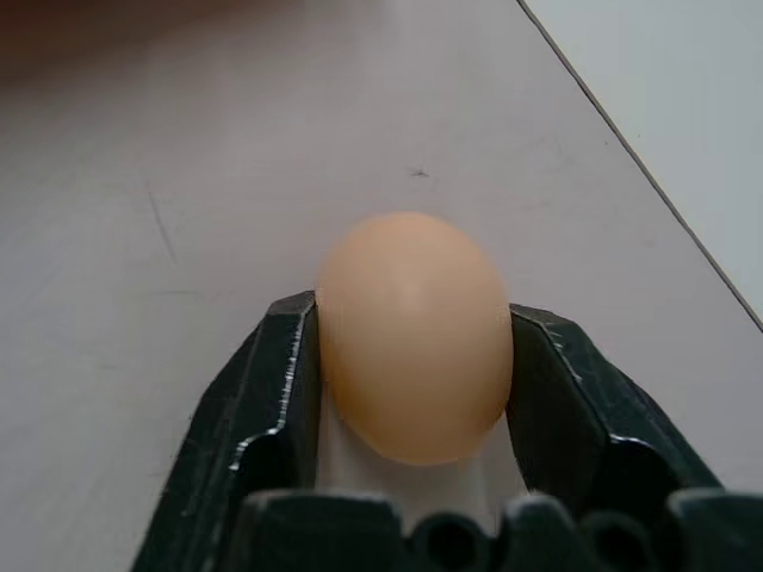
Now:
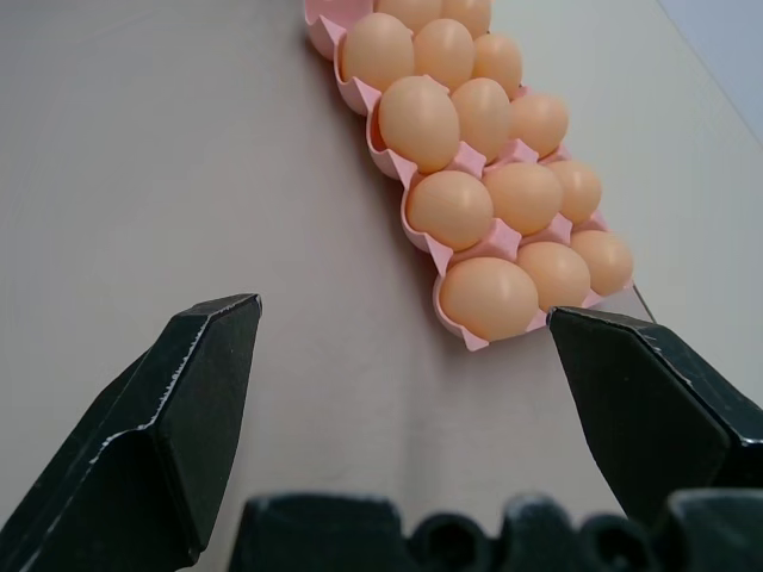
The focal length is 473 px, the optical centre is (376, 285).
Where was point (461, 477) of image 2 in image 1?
out of view
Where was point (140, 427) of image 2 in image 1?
on the gripper
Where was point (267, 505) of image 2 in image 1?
on the gripper
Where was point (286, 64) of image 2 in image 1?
out of view
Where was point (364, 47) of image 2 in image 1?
out of view
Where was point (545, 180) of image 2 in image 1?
out of view
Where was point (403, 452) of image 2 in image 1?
out of view
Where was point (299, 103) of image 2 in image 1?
out of view
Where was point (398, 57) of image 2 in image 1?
out of view
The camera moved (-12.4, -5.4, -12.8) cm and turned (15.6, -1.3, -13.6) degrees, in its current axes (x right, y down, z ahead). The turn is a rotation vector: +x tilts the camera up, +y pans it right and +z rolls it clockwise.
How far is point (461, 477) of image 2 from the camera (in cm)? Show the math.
Match in image 1: out of view, so can't triangulate
Estimated depth ≈ 19.5 cm
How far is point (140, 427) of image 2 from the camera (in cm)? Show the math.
Match in image 1: it moves with the camera, so can't triangulate
Estimated depth ≈ 5.6 cm
